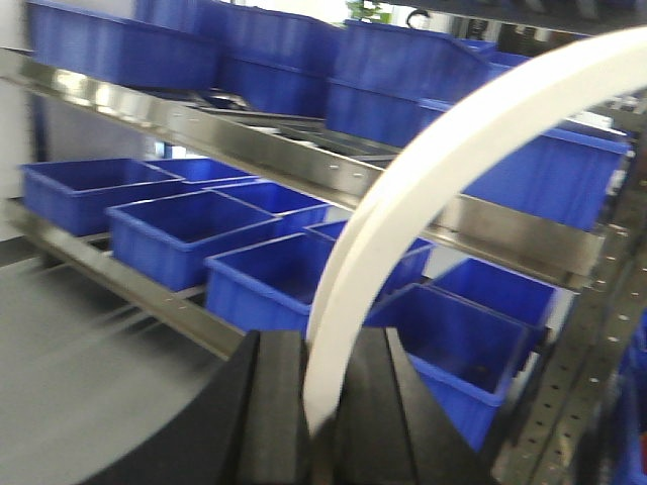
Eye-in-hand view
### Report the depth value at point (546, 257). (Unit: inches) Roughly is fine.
About 34 inches.

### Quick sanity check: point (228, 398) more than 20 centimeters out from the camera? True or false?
False.

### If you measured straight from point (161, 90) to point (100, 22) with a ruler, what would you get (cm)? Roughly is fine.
About 25 centimeters.

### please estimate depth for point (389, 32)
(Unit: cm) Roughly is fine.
About 142 centimeters.

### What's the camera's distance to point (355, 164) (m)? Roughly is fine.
About 0.99 meters.

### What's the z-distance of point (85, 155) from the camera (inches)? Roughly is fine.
About 80 inches.

